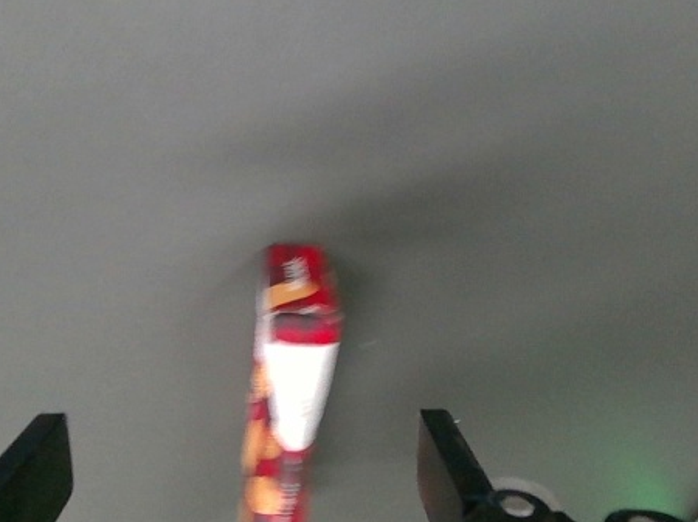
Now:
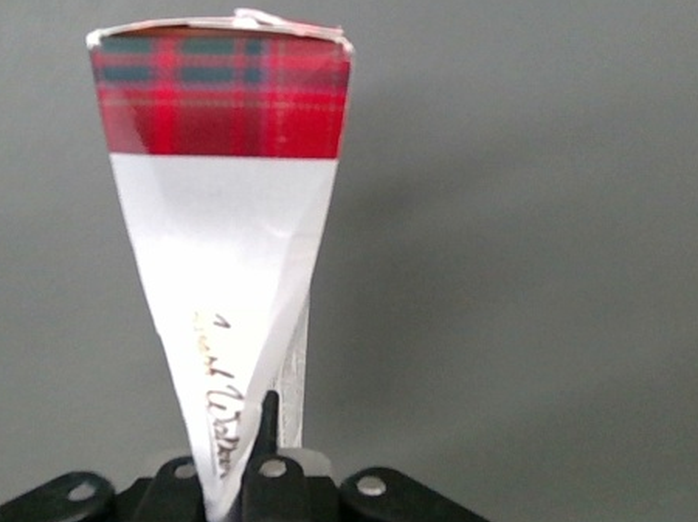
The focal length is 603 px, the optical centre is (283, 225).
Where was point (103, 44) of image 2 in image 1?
moved
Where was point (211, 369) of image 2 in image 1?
moved
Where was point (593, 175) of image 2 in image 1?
out of view
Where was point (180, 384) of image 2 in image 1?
moved
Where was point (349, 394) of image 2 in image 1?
[542, 189]
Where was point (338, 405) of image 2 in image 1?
[530, 200]
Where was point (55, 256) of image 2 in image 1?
[253, 49]
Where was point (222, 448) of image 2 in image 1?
moved
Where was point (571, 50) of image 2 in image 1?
out of view
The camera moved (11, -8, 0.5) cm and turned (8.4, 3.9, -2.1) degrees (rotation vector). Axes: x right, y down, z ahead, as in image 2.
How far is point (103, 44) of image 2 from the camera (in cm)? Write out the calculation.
In image 1: it moved, so can't triangulate
Depth by eye ≈ 10.7 cm
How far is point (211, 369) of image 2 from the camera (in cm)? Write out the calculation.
In image 1: it moved, so can't triangulate
Depth by eye ≈ 11.7 cm
